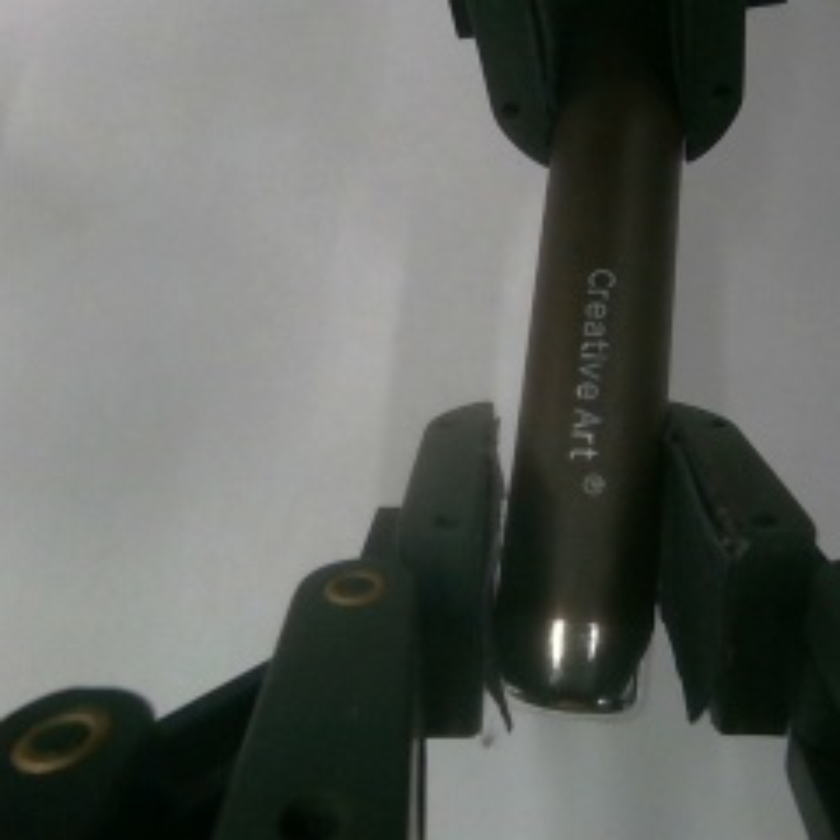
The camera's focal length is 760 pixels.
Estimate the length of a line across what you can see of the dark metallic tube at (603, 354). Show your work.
Physical span ~ 1.6 cm
Endpoints: (530, 347), (665, 360)
Apparent span = sqrt((665 - 530)**2 + (360 - 347)**2) = 136 px
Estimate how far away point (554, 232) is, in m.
0.090
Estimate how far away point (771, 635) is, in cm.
7.3
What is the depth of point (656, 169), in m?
0.089
